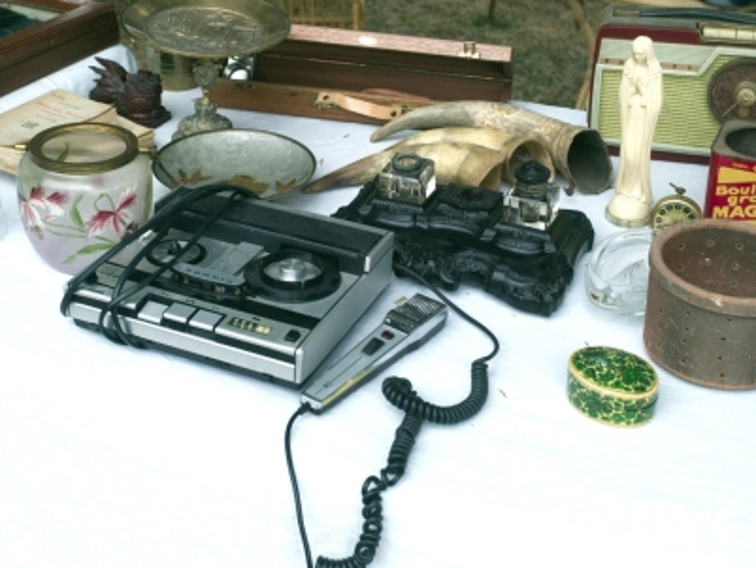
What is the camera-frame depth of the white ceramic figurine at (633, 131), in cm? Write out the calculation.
Edge pixels: (647, 36), (627, 228)
Physical size across the view ≈ 27.6 cm
Size in pixels = √((647 − 627)² + (228 − 36)²) = 193 px
Focal length ≈ 1090 px
Depth = focal length × physical size / size in pixels = 1090 × 27.6 / 193 = 155.9 cm
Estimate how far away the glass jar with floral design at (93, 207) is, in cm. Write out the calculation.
Edge pixels: (74, 122), (74, 275)
Physical size across the view ≈ 19.9 cm
Size in pixels = 275 − 122 = 153 px
Depth = focal length × physical size / size in pixels = 1090 × 19.9 / 153 = 141.8 cm
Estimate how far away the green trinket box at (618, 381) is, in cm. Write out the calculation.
Edge pixels: (566, 384), (659, 384)
Physical size across the view ≈ 10.3 cm
Size in pixels = 659 − 566 = 93 px
Depth = focal length × physical size / size in pixels = 1090 × 10.3 / 93 = 120.7 cm
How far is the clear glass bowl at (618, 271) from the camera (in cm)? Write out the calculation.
Edge pixels: (627, 229), (627, 315)
Physical size across the view ≈ 11.5 cm
Size in pixels = 315 − 229 = 86 px
Depth = focal length × physical size / size in pixels = 1090 × 11.5 / 86 = 145.8 cm
